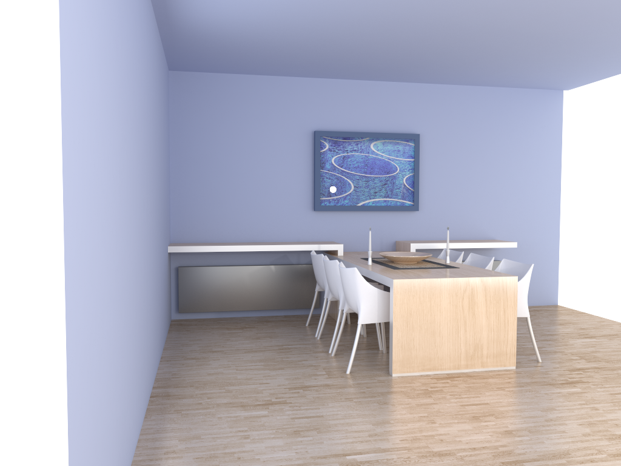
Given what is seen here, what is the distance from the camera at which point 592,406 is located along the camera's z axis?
337 cm

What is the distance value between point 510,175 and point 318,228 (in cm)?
250

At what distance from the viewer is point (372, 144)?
6.19 meters

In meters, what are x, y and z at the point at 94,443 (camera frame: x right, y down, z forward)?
(-0.70, 0.68, 1.74)

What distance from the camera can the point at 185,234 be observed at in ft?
19.3

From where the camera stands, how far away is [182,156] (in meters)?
5.85

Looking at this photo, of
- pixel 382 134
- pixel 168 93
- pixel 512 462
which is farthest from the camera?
pixel 382 134

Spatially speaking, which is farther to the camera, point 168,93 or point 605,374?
point 168,93

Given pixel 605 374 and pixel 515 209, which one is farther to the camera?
pixel 515 209

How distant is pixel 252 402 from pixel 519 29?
358cm

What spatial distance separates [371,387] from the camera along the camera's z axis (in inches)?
146

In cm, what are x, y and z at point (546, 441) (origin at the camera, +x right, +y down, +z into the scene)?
(126, 111, 287)

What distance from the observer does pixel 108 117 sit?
6.74ft

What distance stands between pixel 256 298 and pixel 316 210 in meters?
1.19

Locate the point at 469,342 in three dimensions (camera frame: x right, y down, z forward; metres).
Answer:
(1.20, 0.83, 4.06)

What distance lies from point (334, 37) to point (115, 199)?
3.06 metres

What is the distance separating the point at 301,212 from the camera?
6.14 m

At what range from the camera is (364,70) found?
5728 mm

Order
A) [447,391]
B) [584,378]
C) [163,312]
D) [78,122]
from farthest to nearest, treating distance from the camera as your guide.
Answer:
1. [163,312]
2. [584,378]
3. [447,391]
4. [78,122]

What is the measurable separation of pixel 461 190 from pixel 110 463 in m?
5.35

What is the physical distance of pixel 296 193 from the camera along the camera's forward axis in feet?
20.1

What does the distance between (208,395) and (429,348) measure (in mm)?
1633

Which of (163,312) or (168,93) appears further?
(168,93)
